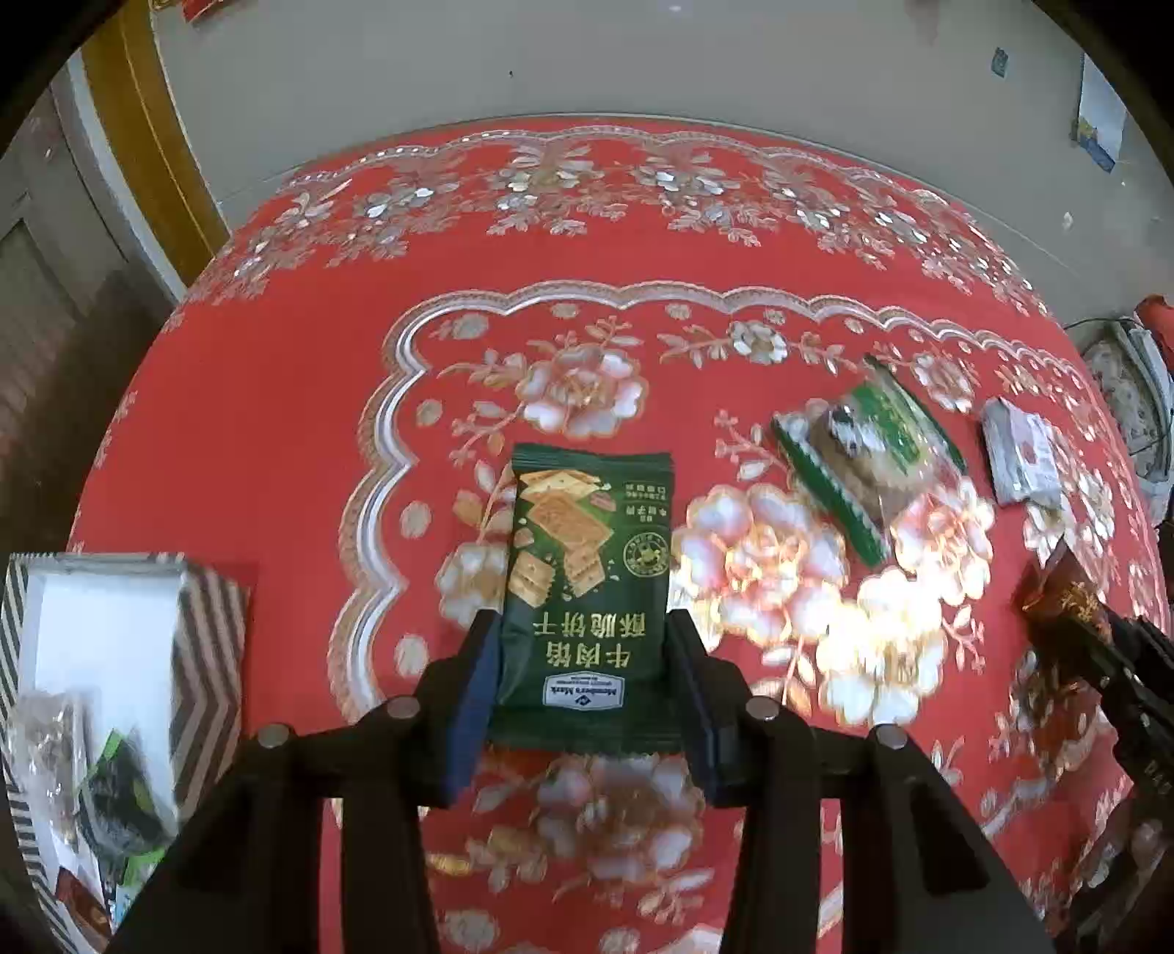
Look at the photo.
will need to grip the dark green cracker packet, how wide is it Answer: 4.4 cm.
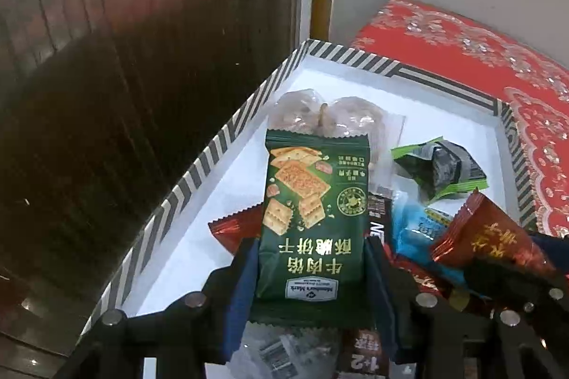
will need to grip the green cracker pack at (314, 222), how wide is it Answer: 4.4 cm.
